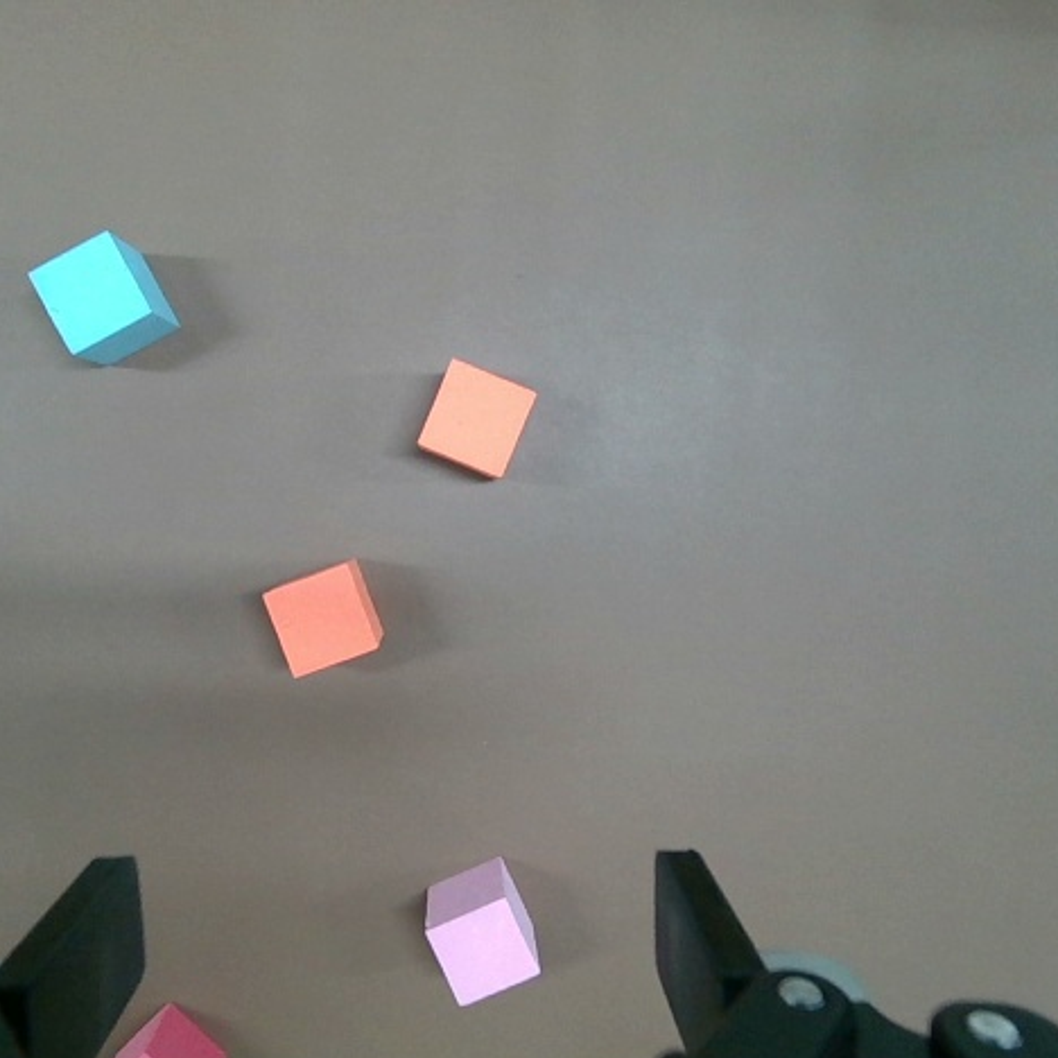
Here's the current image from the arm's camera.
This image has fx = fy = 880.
[request] For the loose pink block, is its width over 20 cm? Write 1 for yes and 0 for no.
[reply] 0
[request] distance from camera to the loose pink block?
[reply] 58.3 cm
